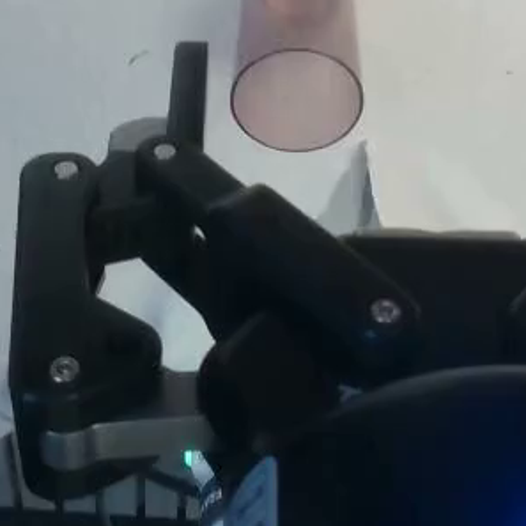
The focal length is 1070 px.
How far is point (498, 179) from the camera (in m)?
0.71
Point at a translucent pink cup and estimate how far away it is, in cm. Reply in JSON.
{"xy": [298, 52], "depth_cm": 53.2}
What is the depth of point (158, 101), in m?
0.68
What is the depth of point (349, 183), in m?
0.72
